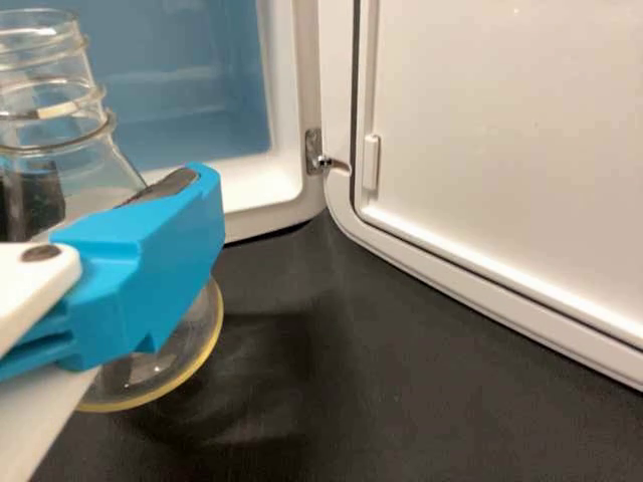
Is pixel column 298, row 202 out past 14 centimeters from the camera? yes
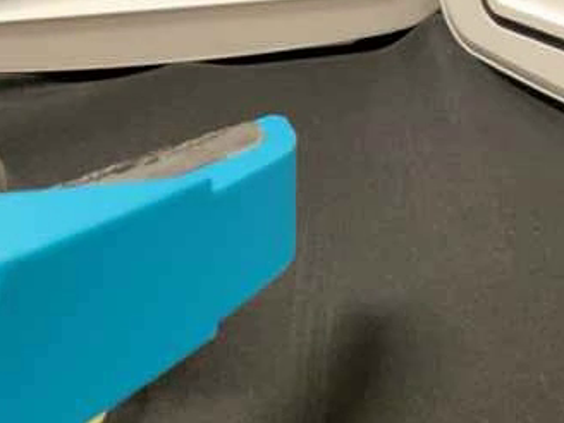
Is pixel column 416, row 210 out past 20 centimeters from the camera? yes
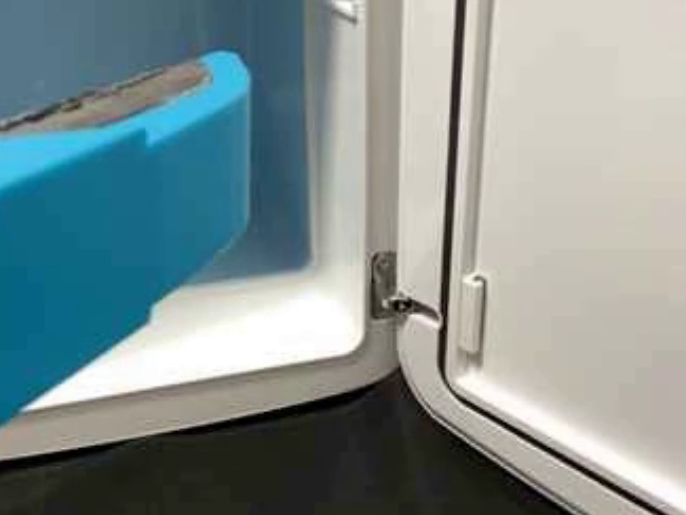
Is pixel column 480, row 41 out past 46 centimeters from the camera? no
